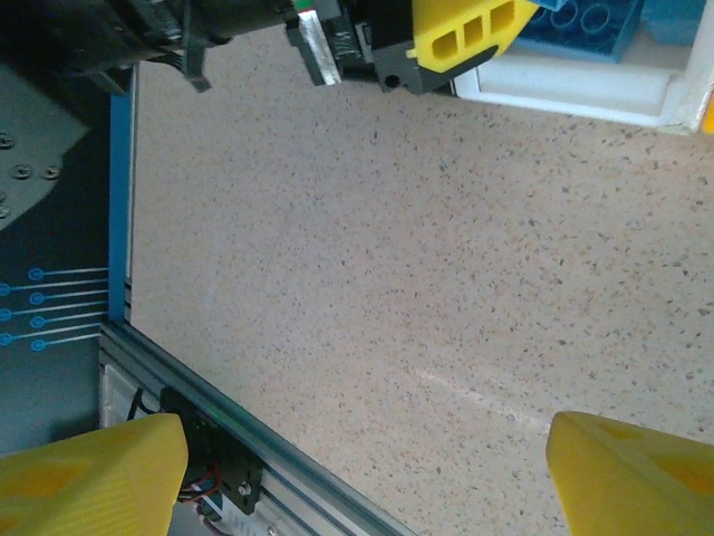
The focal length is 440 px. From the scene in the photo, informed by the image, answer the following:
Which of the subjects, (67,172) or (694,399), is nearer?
(694,399)

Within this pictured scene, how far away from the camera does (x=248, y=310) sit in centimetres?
45.3

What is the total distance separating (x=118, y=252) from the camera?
26.24 inches

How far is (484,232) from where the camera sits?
0.938 ft

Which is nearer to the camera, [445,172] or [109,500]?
[109,500]

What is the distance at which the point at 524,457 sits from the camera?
0.925 feet

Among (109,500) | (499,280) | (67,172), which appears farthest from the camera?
(67,172)

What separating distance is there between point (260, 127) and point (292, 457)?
0.323 metres

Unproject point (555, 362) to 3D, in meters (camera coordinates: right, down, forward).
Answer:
(0.120, 0.055, 0.265)

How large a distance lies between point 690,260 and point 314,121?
284 millimetres

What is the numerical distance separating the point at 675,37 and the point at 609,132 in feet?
0.164

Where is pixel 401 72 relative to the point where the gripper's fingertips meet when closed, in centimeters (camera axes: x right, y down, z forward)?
(1.5, -11.1, 7.4)

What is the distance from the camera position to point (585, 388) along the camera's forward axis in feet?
0.838

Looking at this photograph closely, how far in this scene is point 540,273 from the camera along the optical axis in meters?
0.266

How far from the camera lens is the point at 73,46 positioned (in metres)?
0.159

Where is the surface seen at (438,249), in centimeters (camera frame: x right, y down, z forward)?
(5.7, -1.6, 30.8)

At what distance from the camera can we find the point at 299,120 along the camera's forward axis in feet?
1.252

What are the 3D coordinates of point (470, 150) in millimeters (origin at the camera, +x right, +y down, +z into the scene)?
(73, -80, 287)

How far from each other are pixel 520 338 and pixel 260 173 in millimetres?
280

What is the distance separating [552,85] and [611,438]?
19.2 cm

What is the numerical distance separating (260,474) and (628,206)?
16.56 inches

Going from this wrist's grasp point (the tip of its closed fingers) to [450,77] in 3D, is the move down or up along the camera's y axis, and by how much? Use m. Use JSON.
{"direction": "up", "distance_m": 0.113}

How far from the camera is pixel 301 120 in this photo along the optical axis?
381 mm

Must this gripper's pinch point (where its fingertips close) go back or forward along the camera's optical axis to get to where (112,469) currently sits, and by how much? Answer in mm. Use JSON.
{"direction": "back", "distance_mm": 25}

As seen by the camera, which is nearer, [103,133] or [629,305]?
[629,305]

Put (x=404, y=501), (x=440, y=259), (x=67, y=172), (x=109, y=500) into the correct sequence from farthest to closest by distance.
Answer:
1. (x=67, y=172)
2. (x=404, y=501)
3. (x=440, y=259)
4. (x=109, y=500)

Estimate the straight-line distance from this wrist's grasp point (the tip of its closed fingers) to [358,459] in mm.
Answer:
307
